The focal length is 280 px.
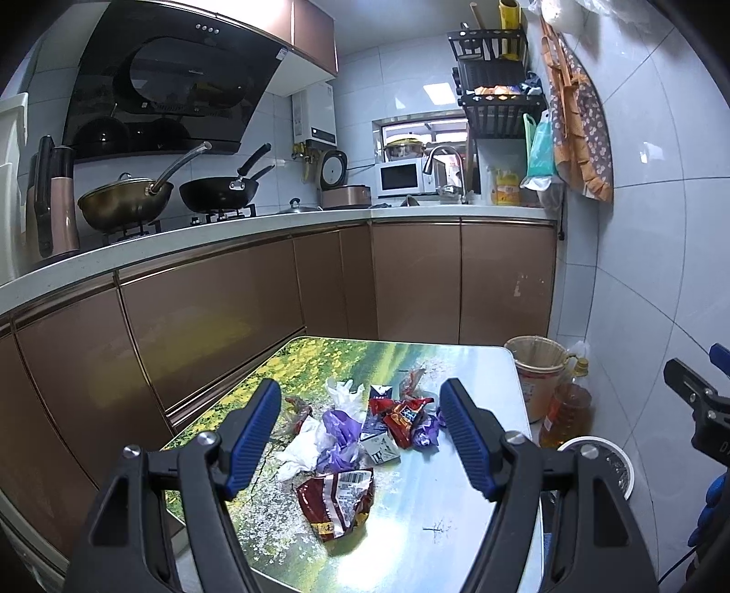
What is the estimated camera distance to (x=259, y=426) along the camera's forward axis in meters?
0.090

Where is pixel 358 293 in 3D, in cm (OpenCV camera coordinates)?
(-1.1, -6.2, 129.5)

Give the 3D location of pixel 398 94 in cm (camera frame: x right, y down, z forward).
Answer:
(26.1, -147.0, 151.6)

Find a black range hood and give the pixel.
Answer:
(174,87)

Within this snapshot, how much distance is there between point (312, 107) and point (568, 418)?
2.041 metres

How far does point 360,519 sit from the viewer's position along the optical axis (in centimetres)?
25.0

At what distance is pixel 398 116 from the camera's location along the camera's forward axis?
1.577 meters

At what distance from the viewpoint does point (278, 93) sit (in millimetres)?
1293

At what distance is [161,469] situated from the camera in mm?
61

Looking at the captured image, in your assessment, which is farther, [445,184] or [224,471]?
[445,184]

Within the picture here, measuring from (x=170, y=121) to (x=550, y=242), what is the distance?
165.1 cm

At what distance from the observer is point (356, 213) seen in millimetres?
1195

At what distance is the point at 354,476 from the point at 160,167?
4.110ft

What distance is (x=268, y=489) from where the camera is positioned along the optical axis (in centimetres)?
30.4

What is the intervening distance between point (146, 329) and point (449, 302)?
1215 mm

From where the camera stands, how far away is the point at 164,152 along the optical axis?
2.623ft

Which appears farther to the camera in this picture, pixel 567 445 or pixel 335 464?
pixel 567 445
